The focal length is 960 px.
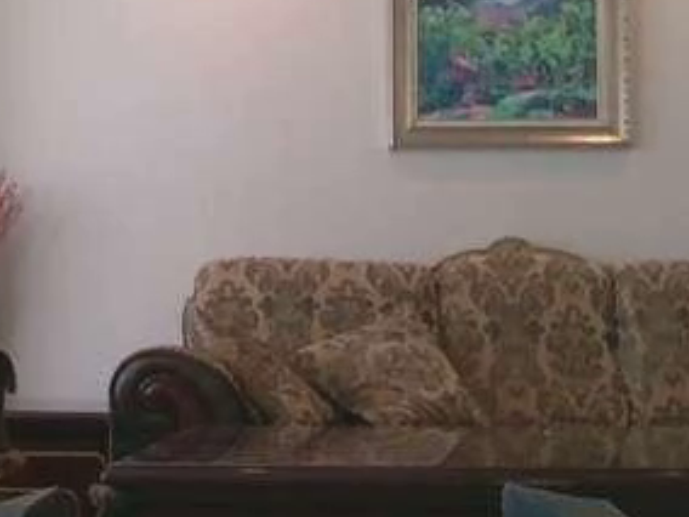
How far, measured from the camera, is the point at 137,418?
7.432 feet

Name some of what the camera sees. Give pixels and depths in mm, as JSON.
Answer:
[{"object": "table", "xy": [476, 479], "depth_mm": 1086}, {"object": "sofa", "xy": [549, 333], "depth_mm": 2949}]

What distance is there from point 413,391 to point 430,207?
33.97 inches

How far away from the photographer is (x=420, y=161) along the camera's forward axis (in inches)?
130.67

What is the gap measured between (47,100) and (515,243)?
65.68 inches

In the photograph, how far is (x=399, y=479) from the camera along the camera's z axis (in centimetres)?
108.3

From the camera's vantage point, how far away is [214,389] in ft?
7.497

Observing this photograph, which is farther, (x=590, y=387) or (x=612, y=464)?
(x=590, y=387)

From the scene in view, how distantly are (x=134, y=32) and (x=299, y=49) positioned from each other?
22.95 inches

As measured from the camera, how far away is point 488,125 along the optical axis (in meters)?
3.341

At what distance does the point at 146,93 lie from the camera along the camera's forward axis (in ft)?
10.828

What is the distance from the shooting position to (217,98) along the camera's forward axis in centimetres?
331.0

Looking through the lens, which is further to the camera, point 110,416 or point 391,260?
point 391,260

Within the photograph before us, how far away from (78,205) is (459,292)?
4.339 feet

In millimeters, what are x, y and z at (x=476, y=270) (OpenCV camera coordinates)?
(402, 40, 3036)

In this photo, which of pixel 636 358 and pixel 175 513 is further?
pixel 636 358

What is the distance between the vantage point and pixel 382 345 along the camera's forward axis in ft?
8.988

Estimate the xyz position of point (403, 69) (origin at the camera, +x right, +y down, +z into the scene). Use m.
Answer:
(0.195, -0.647, 3.345)
